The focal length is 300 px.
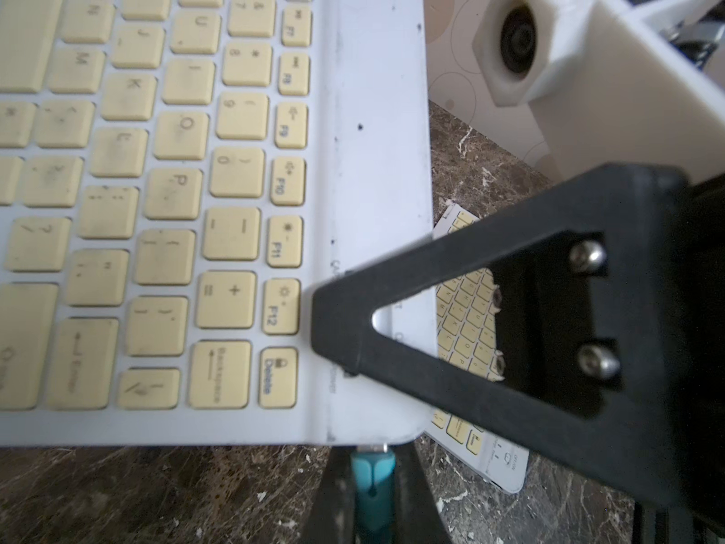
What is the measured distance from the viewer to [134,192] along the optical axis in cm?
9.0

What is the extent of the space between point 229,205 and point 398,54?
6.8 centimetres

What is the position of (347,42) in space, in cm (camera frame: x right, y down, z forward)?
(-0.5, -6.7, 9.5)

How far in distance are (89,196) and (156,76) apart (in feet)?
0.134

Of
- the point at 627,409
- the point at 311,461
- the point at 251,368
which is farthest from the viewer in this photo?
the point at 311,461

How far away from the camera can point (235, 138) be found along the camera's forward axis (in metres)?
0.089

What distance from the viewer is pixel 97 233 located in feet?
0.287

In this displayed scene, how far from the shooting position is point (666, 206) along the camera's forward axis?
0.194ft

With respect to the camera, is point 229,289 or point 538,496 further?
point 538,496

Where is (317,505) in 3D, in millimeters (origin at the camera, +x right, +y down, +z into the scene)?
(-10, 47, 66)

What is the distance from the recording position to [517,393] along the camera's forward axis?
0.061m

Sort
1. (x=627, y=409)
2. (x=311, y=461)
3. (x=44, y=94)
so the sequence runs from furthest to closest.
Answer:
(x=311, y=461)
(x=44, y=94)
(x=627, y=409)

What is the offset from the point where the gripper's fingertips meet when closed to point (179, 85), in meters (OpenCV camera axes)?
(-0.059, -0.105, 0.000)

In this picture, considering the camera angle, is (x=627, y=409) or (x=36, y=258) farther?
(x=36, y=258)

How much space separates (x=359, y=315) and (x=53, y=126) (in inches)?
4.22

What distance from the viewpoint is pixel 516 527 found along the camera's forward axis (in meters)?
0.202

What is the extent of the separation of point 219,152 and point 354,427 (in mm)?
79

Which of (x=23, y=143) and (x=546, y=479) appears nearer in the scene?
(x=23, y=143)

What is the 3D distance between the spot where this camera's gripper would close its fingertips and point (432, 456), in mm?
147

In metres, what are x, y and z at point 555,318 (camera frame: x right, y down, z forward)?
(0.048, 0.011, 0.074)

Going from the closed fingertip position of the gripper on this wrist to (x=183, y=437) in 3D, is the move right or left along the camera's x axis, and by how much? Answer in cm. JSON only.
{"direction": "left", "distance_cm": 4.5}

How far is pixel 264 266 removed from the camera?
81 millimetres

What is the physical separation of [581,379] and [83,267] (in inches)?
5.01

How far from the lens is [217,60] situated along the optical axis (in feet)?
0.320

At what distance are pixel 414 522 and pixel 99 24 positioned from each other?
6.31 inches

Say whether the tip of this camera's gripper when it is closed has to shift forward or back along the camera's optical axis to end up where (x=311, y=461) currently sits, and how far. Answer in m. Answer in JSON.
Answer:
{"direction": "forward", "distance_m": 0.099}

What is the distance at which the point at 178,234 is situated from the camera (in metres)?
0.088
